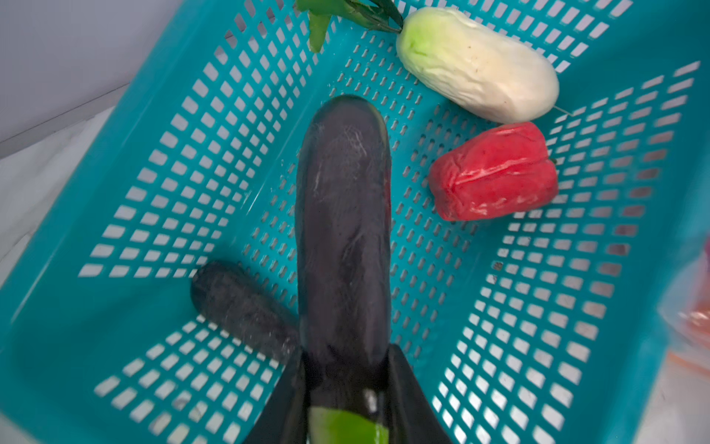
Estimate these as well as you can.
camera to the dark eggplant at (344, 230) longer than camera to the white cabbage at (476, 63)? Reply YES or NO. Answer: NO.
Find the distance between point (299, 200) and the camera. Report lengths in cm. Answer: The depth is 9.6 cm.
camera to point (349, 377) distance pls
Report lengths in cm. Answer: 8.0 cm.
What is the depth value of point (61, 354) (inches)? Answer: I'd say 4.7 in.
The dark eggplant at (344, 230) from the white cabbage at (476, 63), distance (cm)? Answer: About 16.9 cm apart.
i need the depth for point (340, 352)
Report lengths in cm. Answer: Roughly 8.1 cm from the viewpoint.
